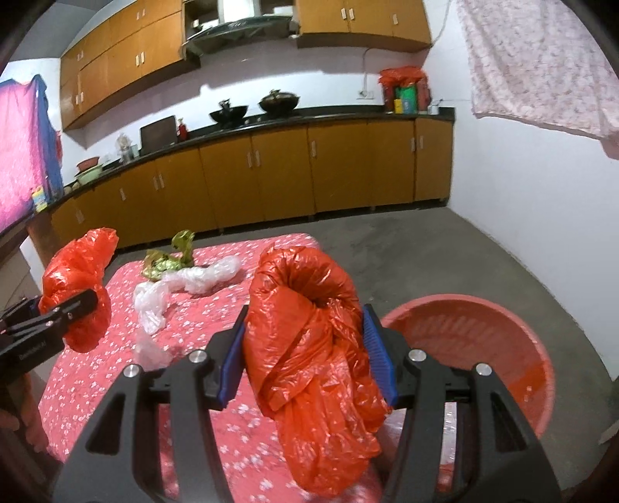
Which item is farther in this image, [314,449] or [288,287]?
[288,287]

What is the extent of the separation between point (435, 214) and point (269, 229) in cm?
134.3

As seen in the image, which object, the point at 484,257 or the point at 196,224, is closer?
the point at 484,257

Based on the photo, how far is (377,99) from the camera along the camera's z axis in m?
1.814

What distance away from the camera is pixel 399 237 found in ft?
4.860

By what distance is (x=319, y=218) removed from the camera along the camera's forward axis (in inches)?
72.90

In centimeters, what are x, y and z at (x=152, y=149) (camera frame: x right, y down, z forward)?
(-150.8, -99.3, 176.8)

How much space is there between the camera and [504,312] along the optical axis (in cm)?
26.2

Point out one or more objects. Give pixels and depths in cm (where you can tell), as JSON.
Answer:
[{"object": "grey floor", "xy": [445, 252], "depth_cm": 127.8}, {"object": "green-gold wrapper", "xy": [170, 259], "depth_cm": 46.7}, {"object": "pale cloth", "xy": [541, 66]}, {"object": "red basin", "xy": [483, 333], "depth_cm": 29.5}, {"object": "clear plastic bag", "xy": [185, 286]}]

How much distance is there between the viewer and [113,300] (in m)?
0.395

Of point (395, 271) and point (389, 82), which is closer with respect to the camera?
point (395, 271)

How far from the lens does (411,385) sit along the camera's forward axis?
6.2 cm

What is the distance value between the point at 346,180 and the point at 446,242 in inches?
32.59

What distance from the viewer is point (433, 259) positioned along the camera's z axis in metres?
1.236

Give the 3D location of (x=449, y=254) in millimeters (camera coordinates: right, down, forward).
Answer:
(847, 10, 1257)

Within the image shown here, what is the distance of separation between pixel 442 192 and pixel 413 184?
31.6cm

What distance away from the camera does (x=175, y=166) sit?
146.7 cm

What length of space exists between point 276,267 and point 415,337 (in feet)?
1.064
